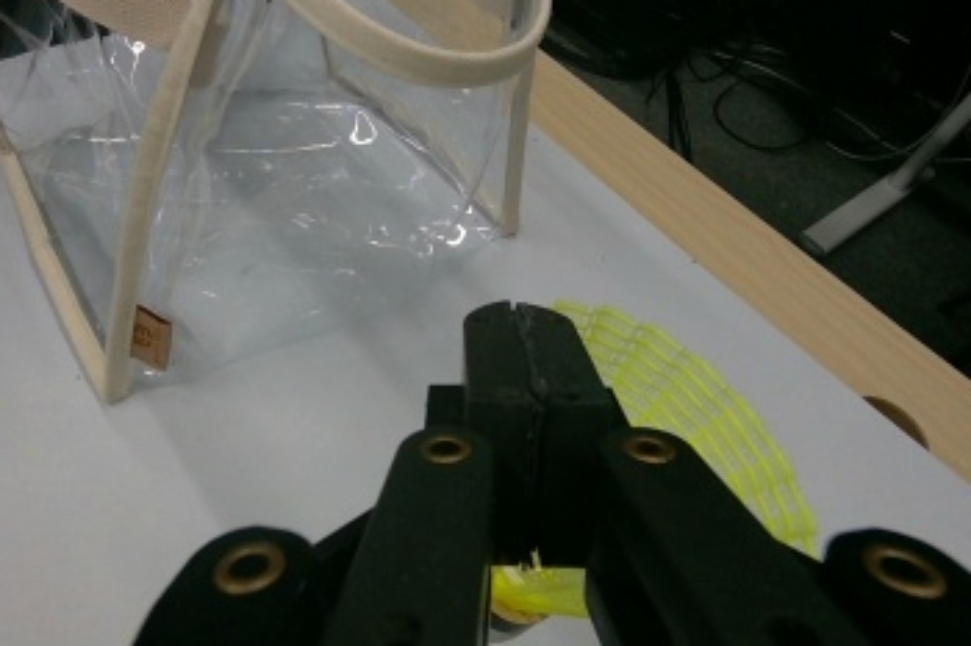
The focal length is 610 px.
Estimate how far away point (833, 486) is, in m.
0.30
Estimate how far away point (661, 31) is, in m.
1.52
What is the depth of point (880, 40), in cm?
137.9
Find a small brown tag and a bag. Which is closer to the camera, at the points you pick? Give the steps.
Small brown tag: pixel (151, 325), depth ≈ 26.6 cm
Bag: pixel (256, 137), depth ≈ 40.0 cm
Comparison: 26.6 < 40.0
Closer to the camera: small brown tag
